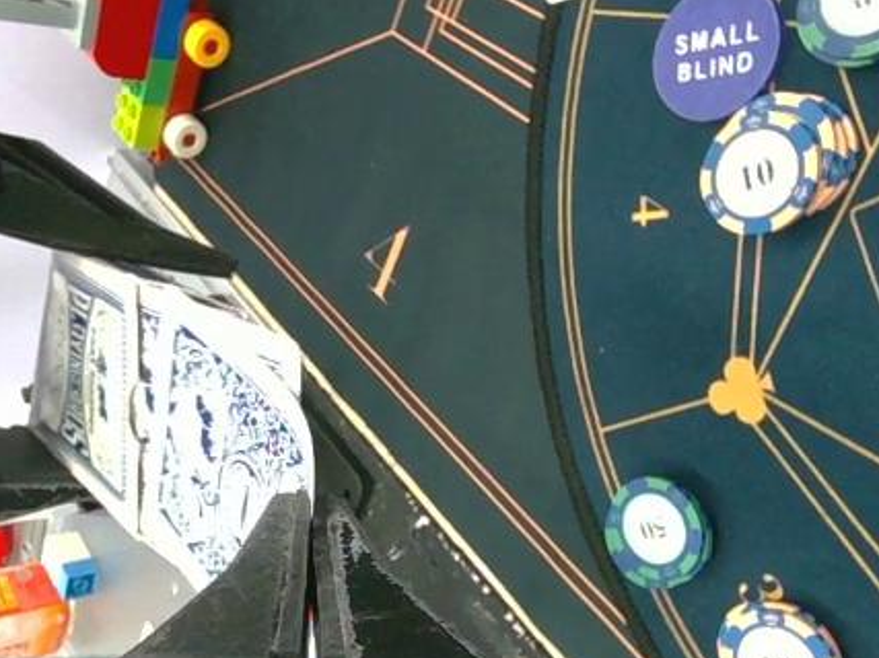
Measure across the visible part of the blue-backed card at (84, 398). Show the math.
Actual span ~ 6.2 cm
Edges: (84, 260), (84, 484)
Span in pixels = 484 - 260 = 224 px
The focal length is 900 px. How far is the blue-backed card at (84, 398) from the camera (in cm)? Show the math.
Depth = focal length * actual span / span in pixels = 900 * 6.2 / 224 = 24.9 cm
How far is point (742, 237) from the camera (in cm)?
31.4
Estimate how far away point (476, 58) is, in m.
0.41
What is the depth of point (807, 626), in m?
0.30
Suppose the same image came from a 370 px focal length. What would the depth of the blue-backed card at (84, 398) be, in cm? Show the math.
Depth = focal length * actual span / span in pixels = 370 * 6.2 / 224 = 10.2 cm
